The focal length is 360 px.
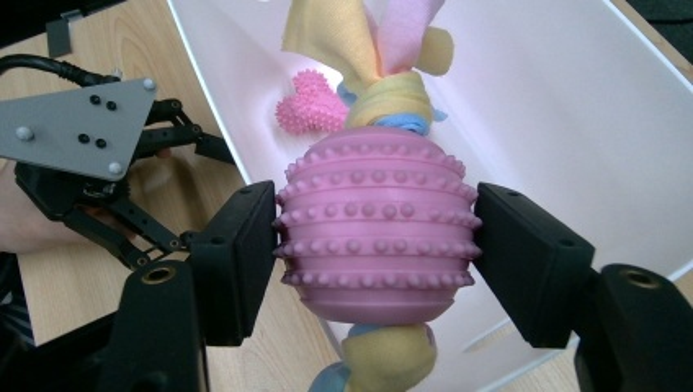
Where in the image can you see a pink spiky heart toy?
(311,102)

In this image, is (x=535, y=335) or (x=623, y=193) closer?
(x=535, y=335)

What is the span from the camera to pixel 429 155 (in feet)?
0.27

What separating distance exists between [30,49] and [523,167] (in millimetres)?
475

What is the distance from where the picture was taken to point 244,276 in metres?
0.07

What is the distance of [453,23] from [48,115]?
0.842 feet

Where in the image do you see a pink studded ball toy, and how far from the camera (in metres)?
[376,221], 0.077 metres

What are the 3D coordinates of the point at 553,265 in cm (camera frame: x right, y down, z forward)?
(4.1, 1.4, 6.9)

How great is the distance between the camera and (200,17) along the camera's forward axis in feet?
0.67

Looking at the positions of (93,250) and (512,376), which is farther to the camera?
(93,250)

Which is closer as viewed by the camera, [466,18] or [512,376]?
[512,376]

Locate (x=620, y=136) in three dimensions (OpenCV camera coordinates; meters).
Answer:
(0.144, -0.031, 0.186)

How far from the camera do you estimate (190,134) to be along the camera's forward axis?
259mm

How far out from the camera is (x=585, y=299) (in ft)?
0.23

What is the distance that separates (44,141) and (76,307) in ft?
0.56

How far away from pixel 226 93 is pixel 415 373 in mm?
178

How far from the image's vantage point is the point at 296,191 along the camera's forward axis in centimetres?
8.7

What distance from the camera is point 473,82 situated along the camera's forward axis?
0.27 m

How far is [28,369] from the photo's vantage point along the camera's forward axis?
0.837 ft
